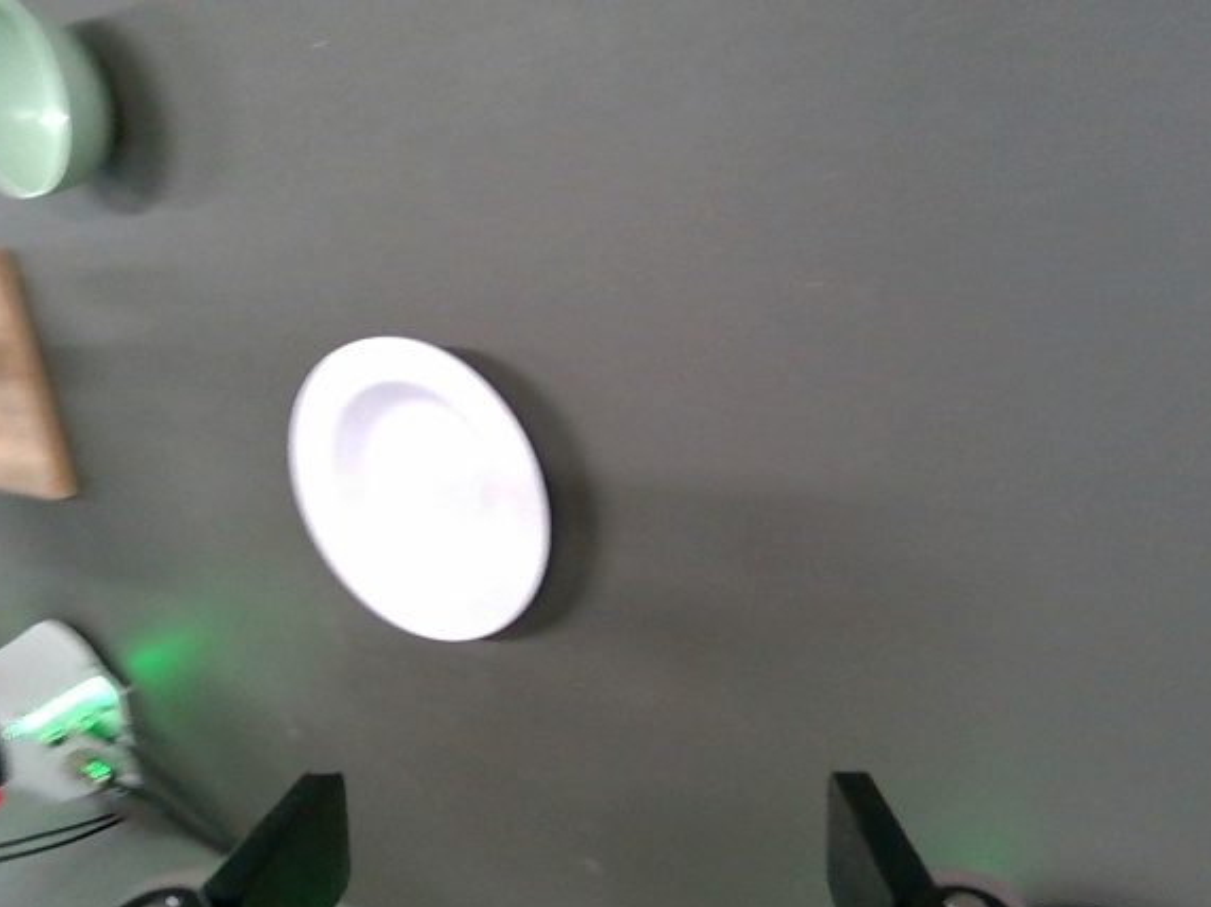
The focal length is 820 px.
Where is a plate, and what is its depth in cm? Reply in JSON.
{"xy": [414, 467], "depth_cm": 58.5}
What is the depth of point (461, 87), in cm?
48.0
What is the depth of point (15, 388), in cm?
78.6
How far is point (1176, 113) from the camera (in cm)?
34.1
